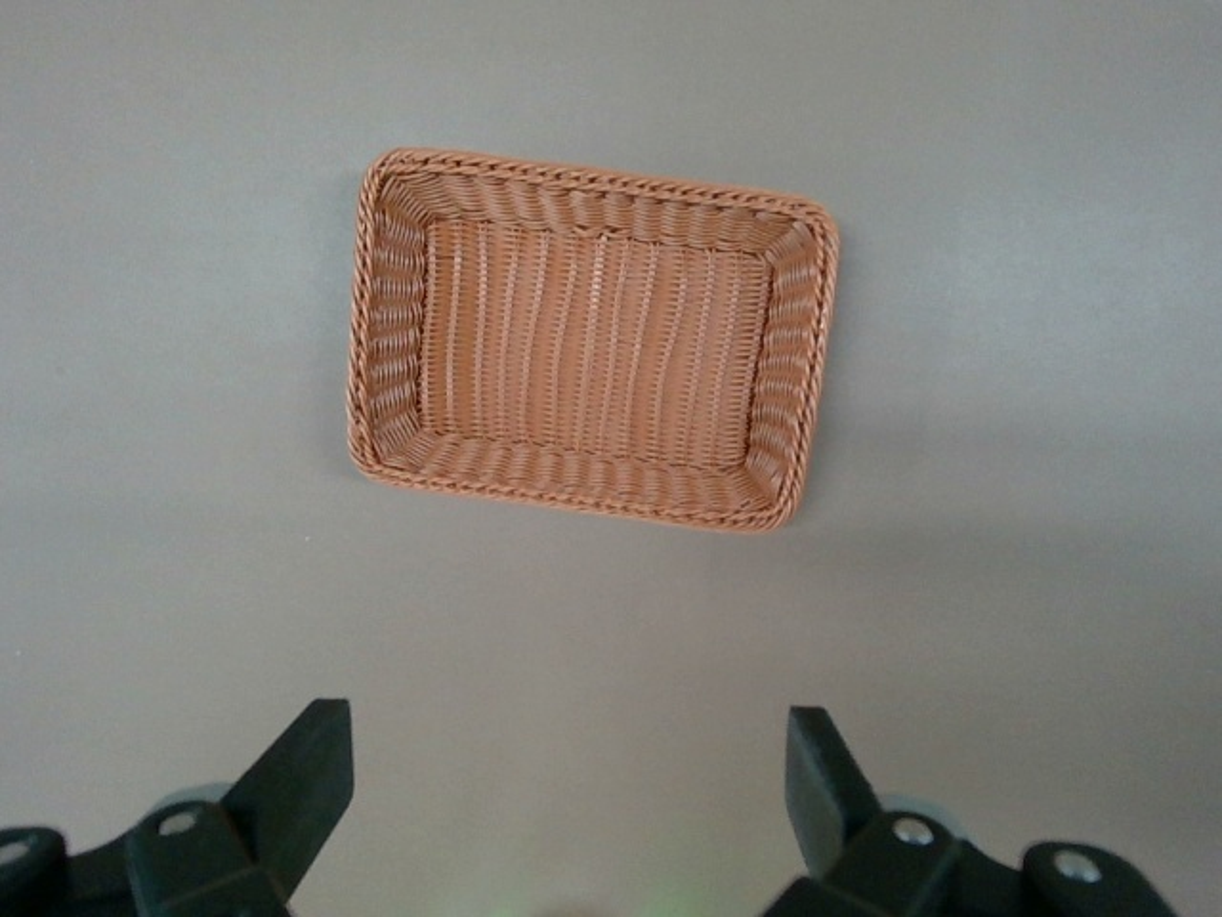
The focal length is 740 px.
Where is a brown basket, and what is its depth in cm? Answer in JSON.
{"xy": [583, 339], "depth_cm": 59.4}
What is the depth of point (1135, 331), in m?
0.583
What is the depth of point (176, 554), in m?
0.643
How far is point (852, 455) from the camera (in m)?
0.608
